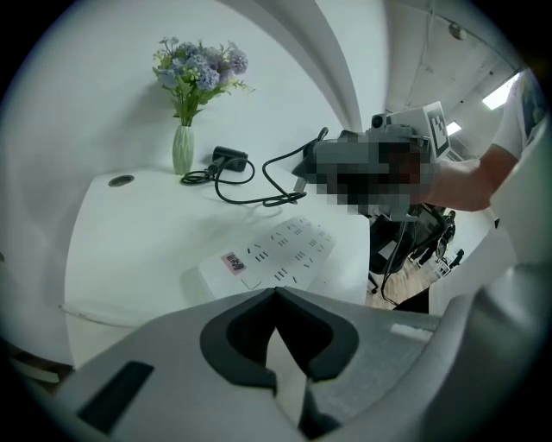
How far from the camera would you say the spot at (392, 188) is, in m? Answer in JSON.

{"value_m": 0.114}

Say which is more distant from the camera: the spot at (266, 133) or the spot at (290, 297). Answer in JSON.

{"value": "spot at (266, 133)"}

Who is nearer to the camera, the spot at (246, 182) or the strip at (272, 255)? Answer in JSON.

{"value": "strip at (272, 255)"}

